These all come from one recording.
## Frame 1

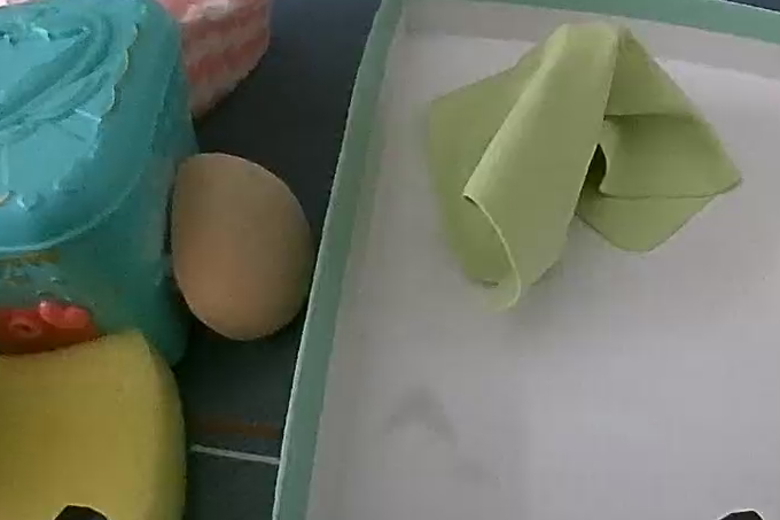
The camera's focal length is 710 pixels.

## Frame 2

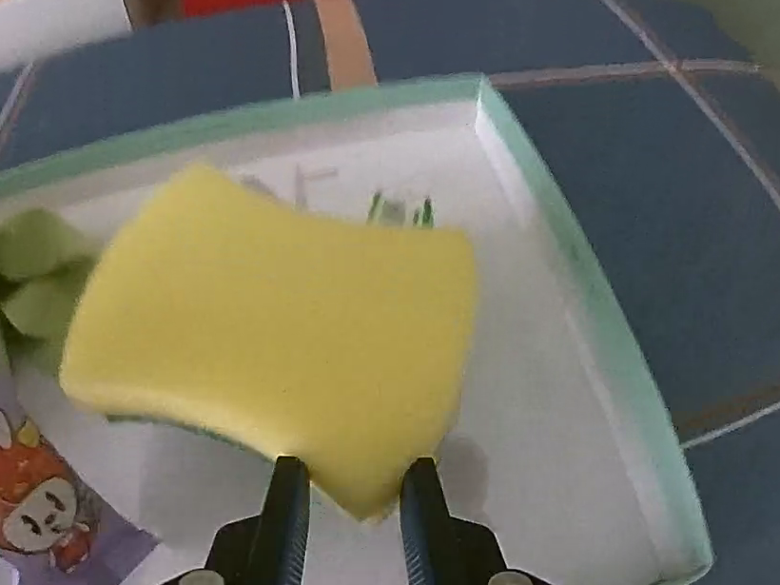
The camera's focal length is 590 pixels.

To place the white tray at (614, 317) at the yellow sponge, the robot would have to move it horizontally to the left in the image.
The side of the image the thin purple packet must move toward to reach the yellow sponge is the right.
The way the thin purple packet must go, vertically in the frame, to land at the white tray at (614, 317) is up.
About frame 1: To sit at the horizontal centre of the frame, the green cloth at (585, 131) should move left.
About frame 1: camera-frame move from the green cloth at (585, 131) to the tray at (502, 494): 23 millimeters to the left, 93 millimeters down and 8 millimeters back
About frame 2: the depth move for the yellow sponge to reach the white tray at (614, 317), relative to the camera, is farther
